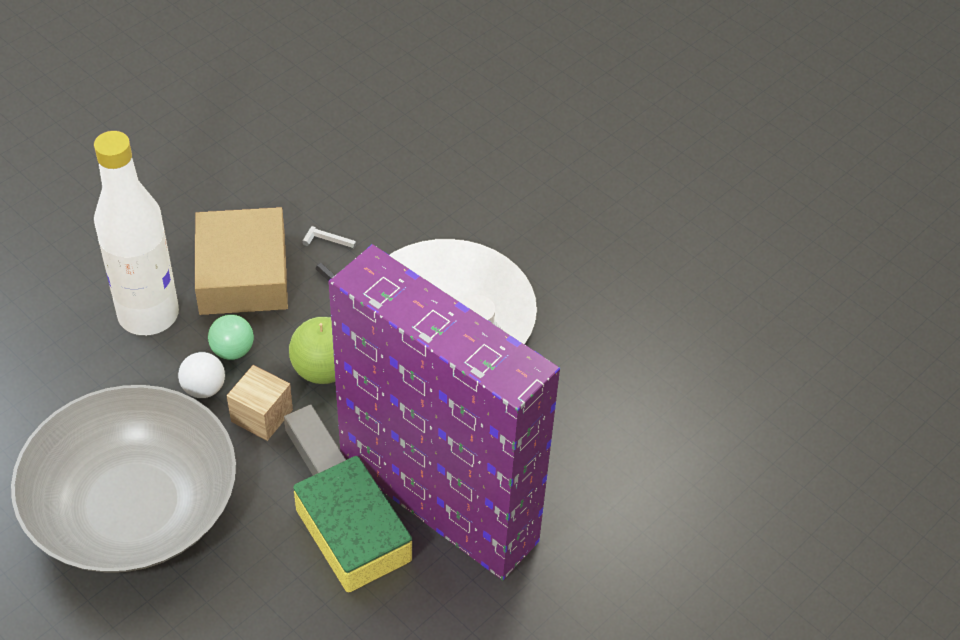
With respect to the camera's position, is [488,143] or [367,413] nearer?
[367,413]

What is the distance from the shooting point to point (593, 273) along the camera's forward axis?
155.9 centimetres

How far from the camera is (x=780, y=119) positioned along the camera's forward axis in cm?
171.1

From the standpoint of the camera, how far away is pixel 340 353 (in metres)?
1.272

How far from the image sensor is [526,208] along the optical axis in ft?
5.293

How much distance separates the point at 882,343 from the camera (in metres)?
1.514

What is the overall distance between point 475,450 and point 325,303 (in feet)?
1.182

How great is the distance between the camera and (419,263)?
5.073ft

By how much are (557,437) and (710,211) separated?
1.112 ft

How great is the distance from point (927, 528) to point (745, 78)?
0.602m

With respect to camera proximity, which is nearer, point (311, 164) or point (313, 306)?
point (313, 306)

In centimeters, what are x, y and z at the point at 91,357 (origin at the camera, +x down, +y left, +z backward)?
(3.6, 37.3, -147.2)

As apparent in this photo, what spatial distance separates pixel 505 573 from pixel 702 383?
289 millimetres

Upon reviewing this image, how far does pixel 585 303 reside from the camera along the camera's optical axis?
5.033 ft

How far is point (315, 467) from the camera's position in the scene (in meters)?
1.373

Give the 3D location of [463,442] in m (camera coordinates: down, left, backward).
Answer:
(0.098, 0.013, -1.224)

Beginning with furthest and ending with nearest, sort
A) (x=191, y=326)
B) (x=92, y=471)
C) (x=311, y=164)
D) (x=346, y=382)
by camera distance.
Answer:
(x=311, y=164) > (x=191, y=326) > (x=92, y=471) > (x=346, y=382)

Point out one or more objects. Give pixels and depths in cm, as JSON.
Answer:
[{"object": "box", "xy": [240, 261], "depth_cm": 150.0}, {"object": "block", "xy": [260, 402], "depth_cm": 139.5}]
